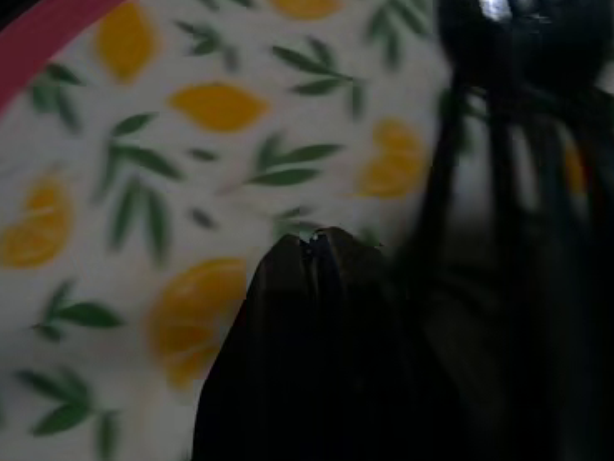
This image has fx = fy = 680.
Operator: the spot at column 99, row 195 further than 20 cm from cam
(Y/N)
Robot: N.
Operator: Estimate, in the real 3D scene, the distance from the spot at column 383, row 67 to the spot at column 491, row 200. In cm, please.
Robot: Just about 4.0 cm.
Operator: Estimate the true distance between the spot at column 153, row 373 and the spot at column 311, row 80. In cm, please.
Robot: 7.3 cm or so.
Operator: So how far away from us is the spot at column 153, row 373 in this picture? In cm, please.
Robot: Estimated at 11.7 cm.
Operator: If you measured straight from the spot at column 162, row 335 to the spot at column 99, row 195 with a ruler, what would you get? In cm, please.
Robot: My estimate is 3.0 cm.
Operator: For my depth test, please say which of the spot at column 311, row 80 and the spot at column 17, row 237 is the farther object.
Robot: The spot at column 311, row 80 is the farther one.
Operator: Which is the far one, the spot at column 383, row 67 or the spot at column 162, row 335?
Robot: My answer is the spot at column 383, row 67.
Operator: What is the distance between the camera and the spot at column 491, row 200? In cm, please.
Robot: 14.3 cm.
